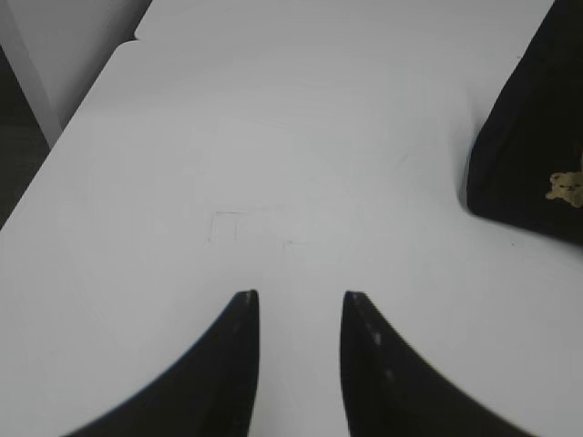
Under 170 millimetres from the camera, the spot at x=266, y=244? (yes/no)
=> no
Check whether the spot at x=391, y=140 lies at a greater depth than the spot at x=78, y=232. (yes/no)
=> yes
For this image, is the spot at x=310, y=279 less than 600 millimetres away from the camera? (yes/no)
=> yes
Guess how far the spot at x=171, y=304 is from the lens. Report lengths in mm. Leave out the unit.
=> 338
